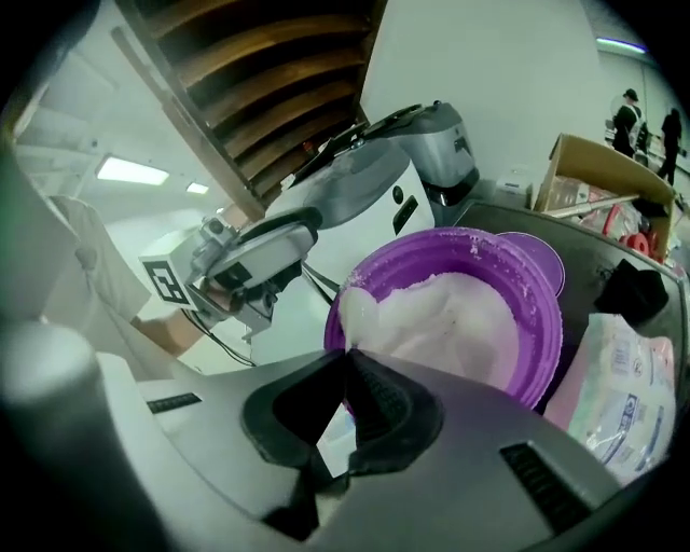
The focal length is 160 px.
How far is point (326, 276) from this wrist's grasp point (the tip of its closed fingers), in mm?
477

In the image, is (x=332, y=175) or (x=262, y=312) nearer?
(x=262, y=312)

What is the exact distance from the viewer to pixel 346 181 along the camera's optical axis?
1.193 ft

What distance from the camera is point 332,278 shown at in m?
0.564

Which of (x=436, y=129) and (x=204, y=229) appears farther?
(x=436, y=129)

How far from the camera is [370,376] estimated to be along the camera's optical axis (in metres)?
0.081

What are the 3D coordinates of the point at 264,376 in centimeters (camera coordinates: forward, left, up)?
(6.3, 3.7, -4.8)

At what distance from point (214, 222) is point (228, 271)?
79mm

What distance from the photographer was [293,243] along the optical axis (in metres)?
0.127

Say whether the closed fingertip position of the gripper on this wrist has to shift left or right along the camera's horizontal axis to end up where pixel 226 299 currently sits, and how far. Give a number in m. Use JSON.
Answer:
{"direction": "left", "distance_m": 0.116}

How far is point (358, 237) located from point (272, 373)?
379 millimetres

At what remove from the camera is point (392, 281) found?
0.186m

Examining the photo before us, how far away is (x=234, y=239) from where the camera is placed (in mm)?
167

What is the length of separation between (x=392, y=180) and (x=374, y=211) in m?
0.118

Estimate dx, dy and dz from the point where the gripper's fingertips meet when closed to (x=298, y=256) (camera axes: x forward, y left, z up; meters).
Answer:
(0.027, 0.033, 0.066)

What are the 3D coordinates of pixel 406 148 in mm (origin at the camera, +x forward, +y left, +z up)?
(695, -310, 633)

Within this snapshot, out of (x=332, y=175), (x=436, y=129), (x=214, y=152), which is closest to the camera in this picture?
(x=332, y=175)

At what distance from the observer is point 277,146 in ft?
3.635

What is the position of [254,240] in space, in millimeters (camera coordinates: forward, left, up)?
(132, 81, 27)

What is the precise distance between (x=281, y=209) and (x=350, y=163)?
25.2 cm

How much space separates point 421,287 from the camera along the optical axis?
0.180 metres

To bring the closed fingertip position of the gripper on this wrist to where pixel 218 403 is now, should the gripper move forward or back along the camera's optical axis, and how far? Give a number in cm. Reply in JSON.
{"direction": "back", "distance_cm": 6.7}

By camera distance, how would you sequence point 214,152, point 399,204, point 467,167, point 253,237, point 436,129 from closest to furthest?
1. point 253,237
2. point 399,204
3. point 436,129
4. point 467,167
5. point 214,152

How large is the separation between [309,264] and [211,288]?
1.459ft

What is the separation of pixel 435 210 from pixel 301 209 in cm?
89.5

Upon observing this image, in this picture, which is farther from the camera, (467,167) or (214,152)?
(214,152)

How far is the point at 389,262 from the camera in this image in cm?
17.2
